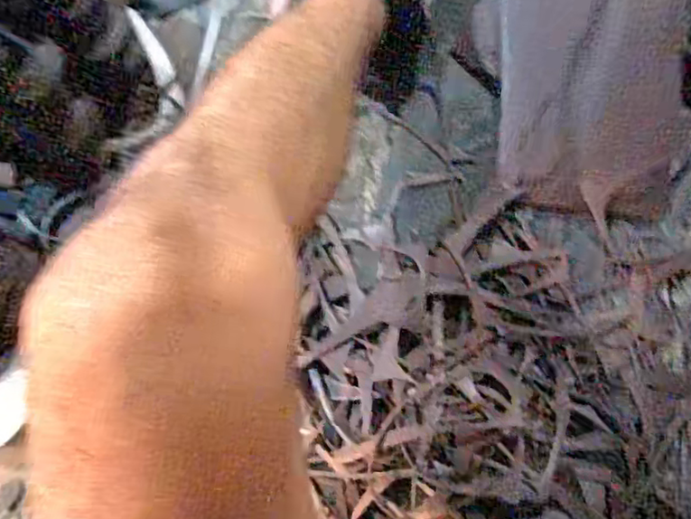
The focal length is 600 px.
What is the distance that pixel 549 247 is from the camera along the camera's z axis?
0.541 metres

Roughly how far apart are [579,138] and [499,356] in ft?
0.726

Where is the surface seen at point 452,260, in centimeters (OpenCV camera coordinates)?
(9.9, 0.2, 53.4)

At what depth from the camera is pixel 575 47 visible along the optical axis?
537mm

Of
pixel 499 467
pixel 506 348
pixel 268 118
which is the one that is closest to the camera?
pixel 268 118

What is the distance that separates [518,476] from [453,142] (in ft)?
0.994

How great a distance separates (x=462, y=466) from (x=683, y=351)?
0.804ft

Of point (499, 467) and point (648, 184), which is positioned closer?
point (499, 467)

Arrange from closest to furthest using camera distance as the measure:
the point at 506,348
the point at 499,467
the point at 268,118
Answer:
the point at 268,118, the point at 499,467, the point at 506,348

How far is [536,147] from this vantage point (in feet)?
1.789

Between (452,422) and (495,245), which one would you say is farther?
(495,245)

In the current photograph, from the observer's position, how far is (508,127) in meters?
0.551

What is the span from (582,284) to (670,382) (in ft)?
0.401

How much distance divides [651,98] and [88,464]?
551 millimetres

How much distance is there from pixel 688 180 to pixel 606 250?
113 mm

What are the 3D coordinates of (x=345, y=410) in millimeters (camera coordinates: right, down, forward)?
(3, 128, 511)

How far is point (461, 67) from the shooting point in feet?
1.870

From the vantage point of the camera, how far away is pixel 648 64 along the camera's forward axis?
539 mm

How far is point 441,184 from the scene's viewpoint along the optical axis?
55.6 centimetres

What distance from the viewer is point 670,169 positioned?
1.799ft

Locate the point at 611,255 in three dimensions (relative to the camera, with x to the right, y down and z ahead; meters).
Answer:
(0.253, -0.004, 0.540)

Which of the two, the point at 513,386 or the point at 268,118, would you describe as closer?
the point at 268,118

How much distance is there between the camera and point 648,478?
491mm
